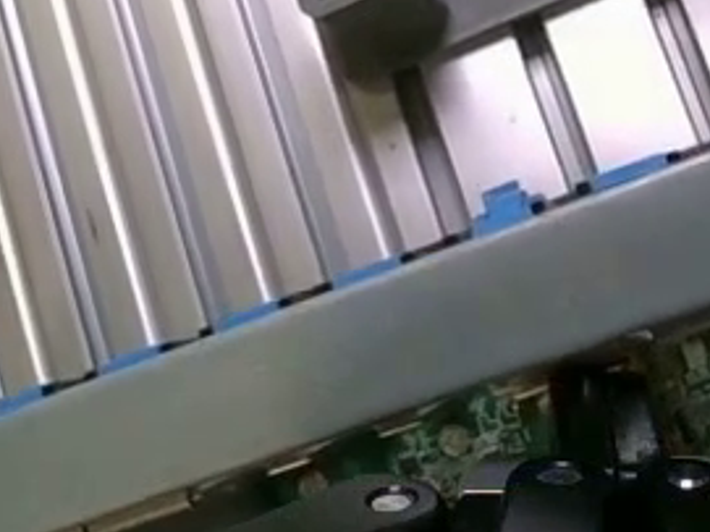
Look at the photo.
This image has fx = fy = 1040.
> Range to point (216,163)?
It's 328 mm away.
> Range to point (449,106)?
It's 303 mm away.
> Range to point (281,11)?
It's 320 mm away.
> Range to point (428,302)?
It's 126 mm away.
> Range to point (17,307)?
It's 350 mm away.
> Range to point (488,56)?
It's 298 mm away.
